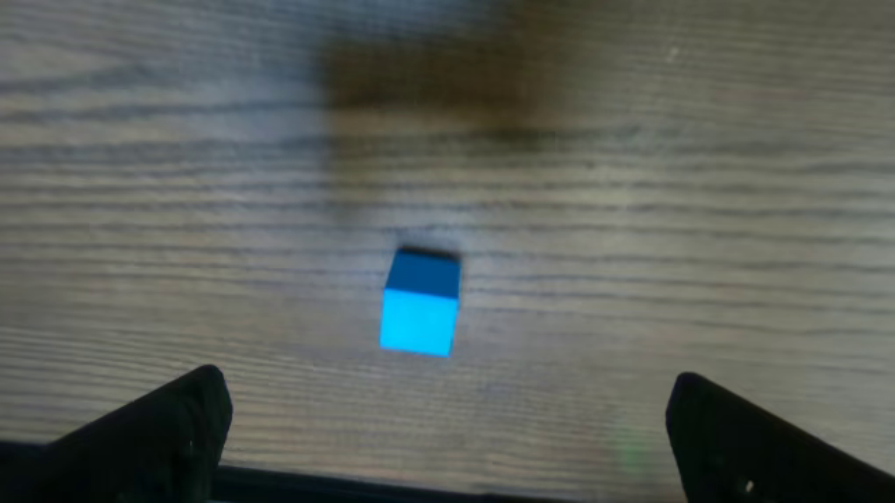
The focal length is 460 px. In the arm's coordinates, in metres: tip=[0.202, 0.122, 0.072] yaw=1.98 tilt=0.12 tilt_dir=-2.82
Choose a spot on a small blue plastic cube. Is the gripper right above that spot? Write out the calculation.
Small blue plastic cube: at (420, 310)
Where the gripper would land: (462, 224)
Offset right in the image ≈ -0.016 m
Offset up in the image ≈ -0.024 m
Image right, in the arm's axes = (cos(yaw), sin(yaw)) = (cos(1.98), sin(1.98)) = (-0.398, 0.917)
Image up, in the arm's axes = (-sin(yaw), cos(yaw)) = (-0.917, -0.398)
Move = offset right × image right + offset up × image up = -0.016 × (-0.398, 0.917) + (-0.024) × (-0.917, -0.398) = (0.028, -0.005) m
Goal = tip + move = (0.202, 0.122) + (0.028, -0.005) = (0.230, 0.117) m
Distance to move = √(0.028² + (-0.005)²) = 0.028 m
Lined up (within 0.02 m)? 0.028 ≥ 0.02, so no
